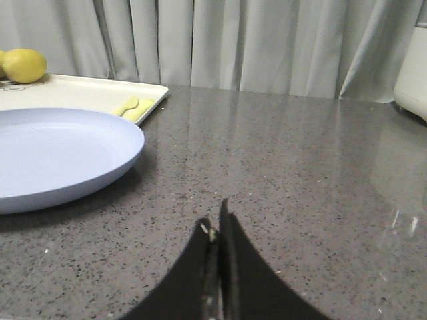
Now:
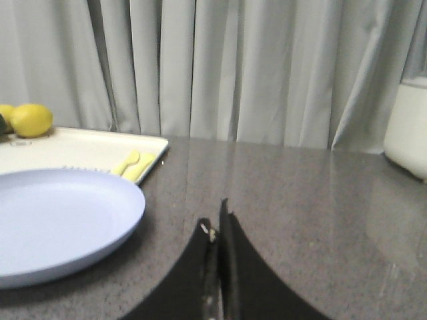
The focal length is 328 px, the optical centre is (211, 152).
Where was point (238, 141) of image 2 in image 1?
[241, 89]
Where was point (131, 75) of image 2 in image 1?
[127, 18]
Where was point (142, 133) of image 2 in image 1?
[141, 81]
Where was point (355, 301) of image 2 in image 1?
[365, 231]
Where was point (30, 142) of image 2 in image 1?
[24, 87]
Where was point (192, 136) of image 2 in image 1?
[193, 85]
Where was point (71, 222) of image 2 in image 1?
[68, 158]
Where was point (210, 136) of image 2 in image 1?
[212, 84]
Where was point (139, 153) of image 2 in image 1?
[138, 99]
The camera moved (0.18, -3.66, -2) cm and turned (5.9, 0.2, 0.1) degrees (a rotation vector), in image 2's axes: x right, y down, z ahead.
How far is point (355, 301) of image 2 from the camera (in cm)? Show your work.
Match in image 1: (365, 231)
Lens distortion: small
With the camera's turn undone = (365, 231) rotated by (-5.9, -0.2, -0.1) degrees = (369, 267)
Parallax in y = 267 - 301 = -34 px
Pixels from centre = 267 - 152 = 115 px
Depth = (focal length * move down - pixels from centre * move ahead) / parallax = (328 * (-3.66) - 115 * (-2)) / (-34) = (-1200.48 - (-230)) / (-34) = -970.48 / (-34) = 28.5 cm
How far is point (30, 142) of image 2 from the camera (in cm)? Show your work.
Match in image 1: (24, 87)
Lens distortion: small
With the camera's turn undone = (24, 87) rotated by (-5.9, -0.2, -0.1) degrees = (25, 122)
Parallax in y = 122 - 142 = -20 px
Pixels from centre = 122 - 152 = -30 px
Depth = (focal length * move down - pixels from centre * move ahead) / parallax = (328 * (-3.66) - (-30) * (-2)) / (-20) = (-1200.48 - 60) / (-20) = -1260.48 / (-20) = 63.0 cm
